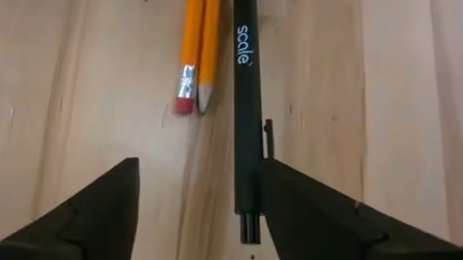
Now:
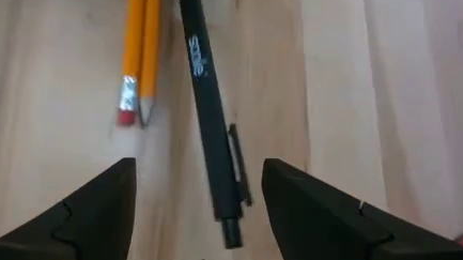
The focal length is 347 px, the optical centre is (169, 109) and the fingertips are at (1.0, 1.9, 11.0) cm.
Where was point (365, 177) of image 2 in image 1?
[425, 184]
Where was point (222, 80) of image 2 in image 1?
[276, 72]
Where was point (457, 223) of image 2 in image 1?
out of view
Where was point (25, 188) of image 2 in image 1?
[78, 172]
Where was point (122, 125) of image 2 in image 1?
[178, 113]
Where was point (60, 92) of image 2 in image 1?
[116, 77]
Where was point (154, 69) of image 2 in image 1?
[214, 57]
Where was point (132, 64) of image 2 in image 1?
[191, 51]
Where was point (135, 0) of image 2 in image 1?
out of view
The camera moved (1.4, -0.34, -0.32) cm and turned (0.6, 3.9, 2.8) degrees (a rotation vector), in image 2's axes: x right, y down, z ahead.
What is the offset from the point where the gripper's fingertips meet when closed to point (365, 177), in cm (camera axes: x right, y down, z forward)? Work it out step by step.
In image 1: (425, 184)
Lens distortion: small
Corrected for the turn = (425, 184) rotated by (-0.6, -3.9, -2.8) degrees = (394, 173)
Parallax in x = 394 - 365 = 29 px
Pixels from centre = 394 - 169 = 225 px
Depth = (focal length * move right - pixels from centre * move ahead) / parallax = (347 * 1.4 - 225 * (-0.32)) / 29 = (485.8 - (-72)) / 29 = 557.8 / 29 = 19.2 cm
Right of the camera = (x - centre x) * depth / focal length = (365 - 169) * 19.2 / 347 = 10.8 cm
Down from the camera = (y - centre y) * depth / focal length = (177 - 109) * 19.2 / 347 = 3.8 cm
From the fingertips = (right, down, depth) - fingertips = (10.8, 3.8, 19.2) - (1.0, 1.9, 11.0) = (9.8, 1.9, 8.2) cm
Would closing now pinch that exact spot? no
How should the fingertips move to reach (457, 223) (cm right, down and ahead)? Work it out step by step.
In image 1: out of view, so can't triangulate
Estimated depth: about 19.7 cm
Right of the camera: about 16.5 cm
Down from the camera: about 6.5 cm
From the fingertips = (right, down, depth) - fingertips = (16.5, 6.5, 19.7) - (1.0, 1.9, 11.0) = (15.5, 4.6, 8.7) cm
Would closing now pinch that exact spot? no
